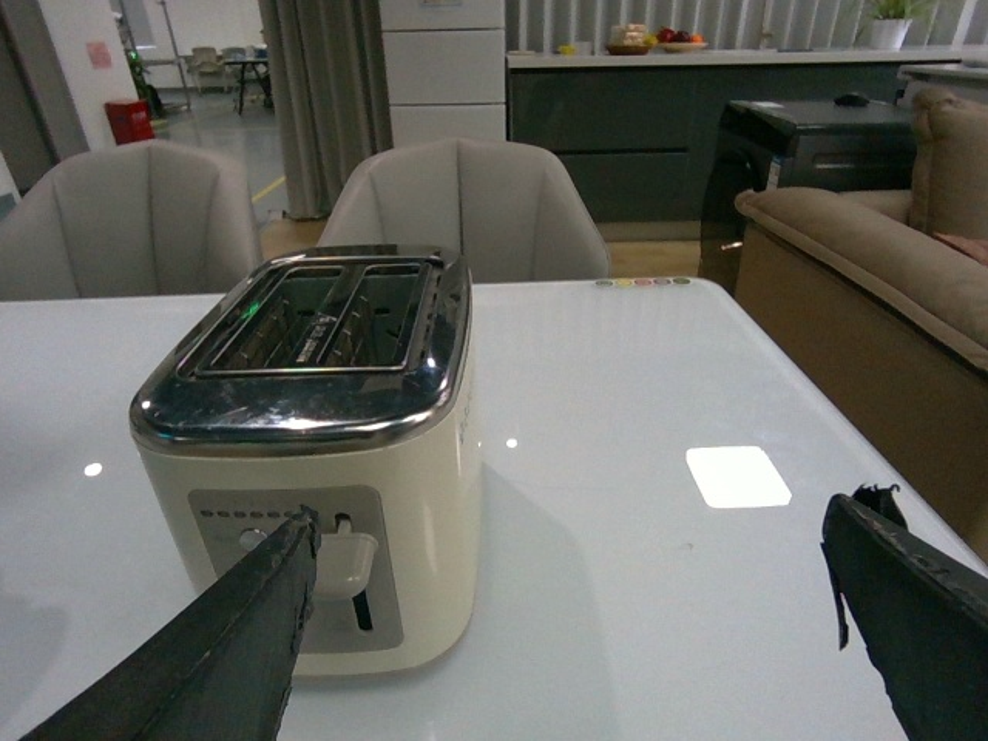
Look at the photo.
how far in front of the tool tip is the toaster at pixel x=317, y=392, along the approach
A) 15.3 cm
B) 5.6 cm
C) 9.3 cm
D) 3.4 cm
A)
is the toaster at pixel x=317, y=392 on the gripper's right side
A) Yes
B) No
B)
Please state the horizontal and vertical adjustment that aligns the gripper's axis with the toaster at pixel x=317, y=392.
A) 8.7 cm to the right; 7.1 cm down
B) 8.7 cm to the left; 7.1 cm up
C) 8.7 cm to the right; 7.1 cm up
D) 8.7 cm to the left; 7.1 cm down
D)
